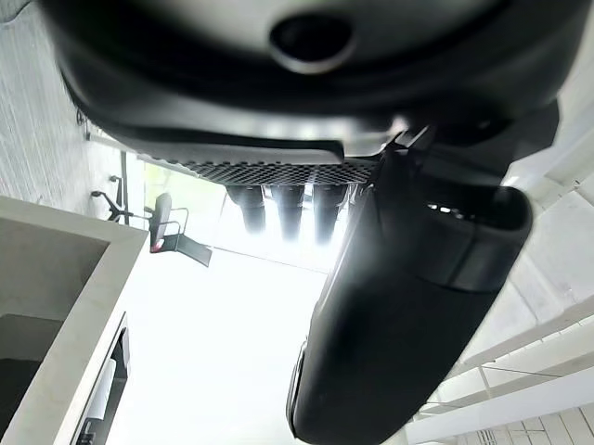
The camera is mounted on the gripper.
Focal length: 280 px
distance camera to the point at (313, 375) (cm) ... 7.9
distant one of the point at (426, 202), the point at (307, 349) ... point at (307, 349)
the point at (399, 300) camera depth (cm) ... 6.2
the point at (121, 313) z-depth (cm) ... 48.7
